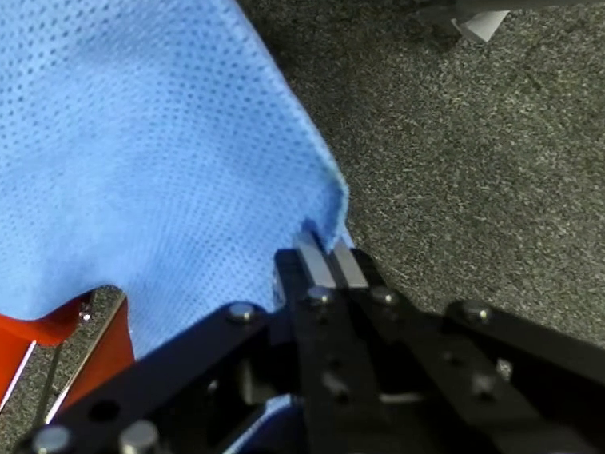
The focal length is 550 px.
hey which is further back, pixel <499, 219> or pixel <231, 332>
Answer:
Farther: pixel <499, 219>
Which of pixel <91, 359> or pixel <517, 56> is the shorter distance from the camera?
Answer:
Pixel <91, 359> is nearer the lens.
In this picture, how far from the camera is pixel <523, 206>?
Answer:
About 1183 millimetres from the camera.
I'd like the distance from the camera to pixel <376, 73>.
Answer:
1025 millimetres, roughly.
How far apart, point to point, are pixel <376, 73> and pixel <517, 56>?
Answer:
Estimated: 267 millimetres.
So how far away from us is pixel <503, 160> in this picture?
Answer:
The depth is 1140 millimetres.
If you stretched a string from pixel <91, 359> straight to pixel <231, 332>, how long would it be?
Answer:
About 565 millimetres, straight-line.
